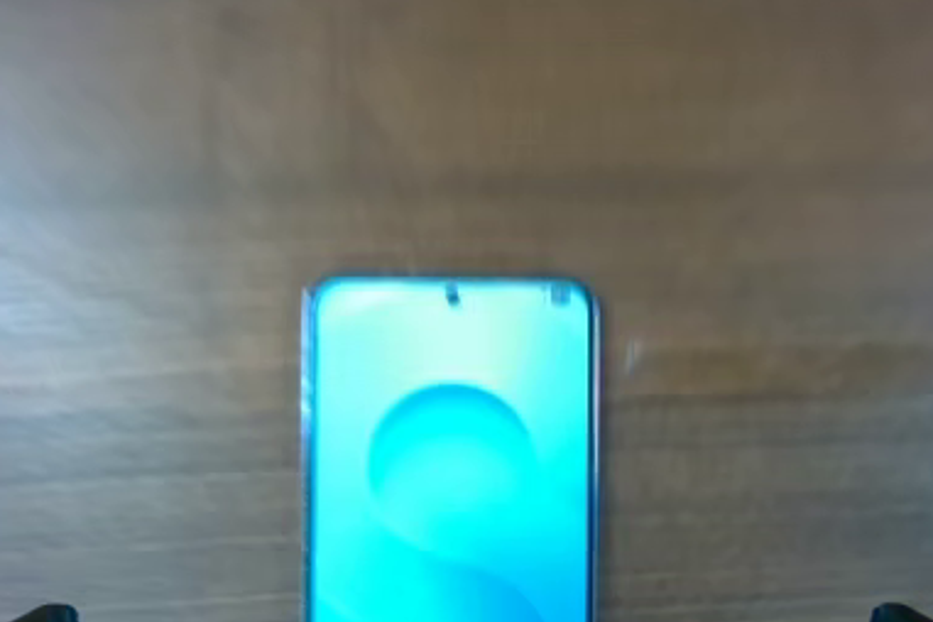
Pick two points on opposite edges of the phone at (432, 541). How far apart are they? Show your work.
Physical size ~ 7.1 cm
Endpoints: (304, 540), (593, 543)
Size in pixels = sqrt((593 - 304)**2 + (543 - 540)**2) = 289 px
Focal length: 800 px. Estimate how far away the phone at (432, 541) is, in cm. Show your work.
Distance from the camera = focal length * physical size / size in pixels = 800 * 7.1 / 289 = 19.7 cm
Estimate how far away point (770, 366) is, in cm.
20.5
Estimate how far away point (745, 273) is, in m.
0.20
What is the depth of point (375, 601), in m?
0.19
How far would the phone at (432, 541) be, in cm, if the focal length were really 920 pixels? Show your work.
Distance from the camera = focal length * physical size / size in pixels = 920 * 7.1 / 289 = 22.6 cm
